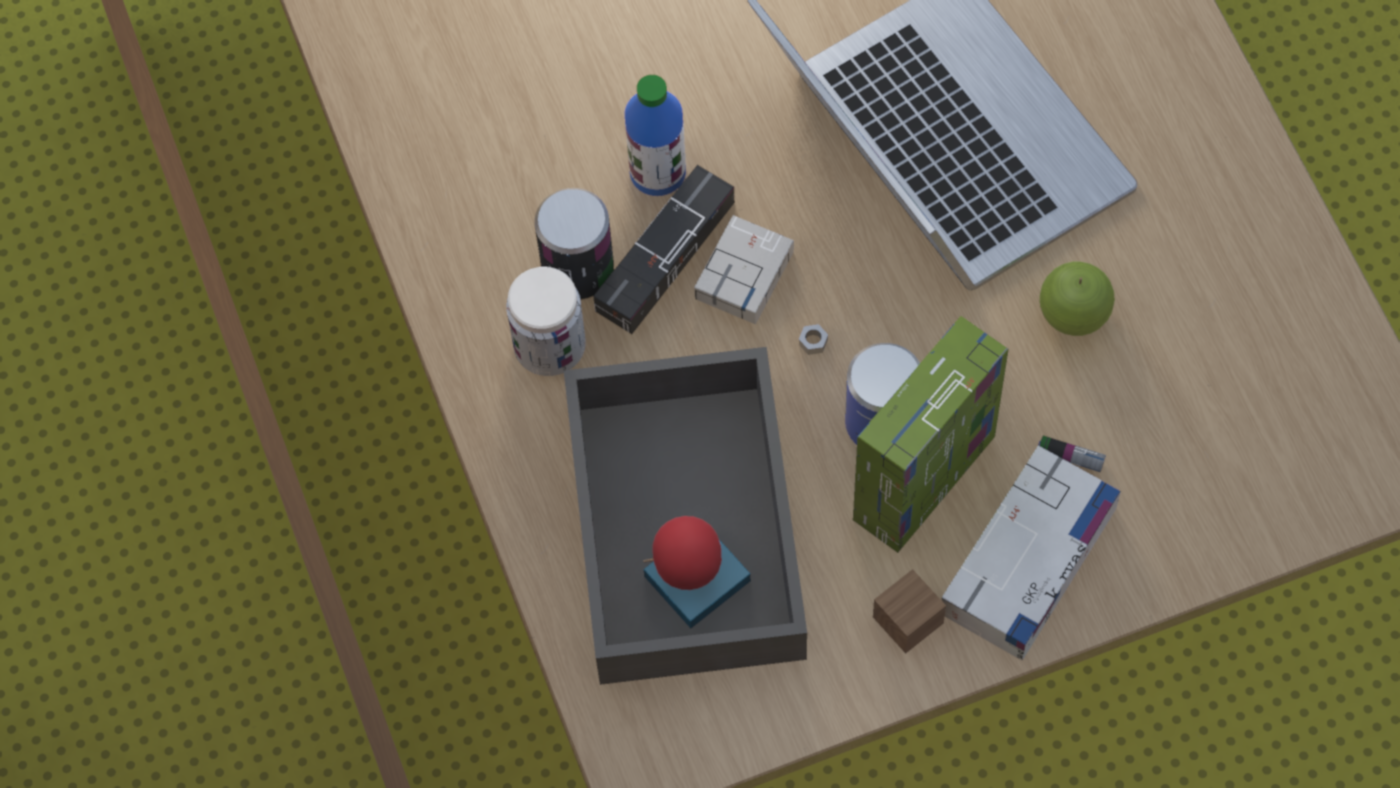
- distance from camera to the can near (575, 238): 10.0 feet
